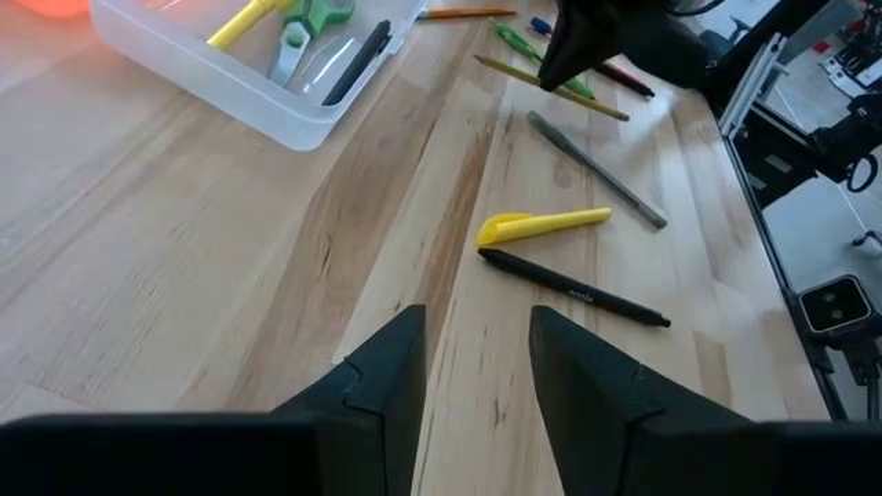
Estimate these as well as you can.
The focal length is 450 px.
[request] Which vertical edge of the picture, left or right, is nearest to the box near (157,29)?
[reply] Left
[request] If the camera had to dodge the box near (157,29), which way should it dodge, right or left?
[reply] Right
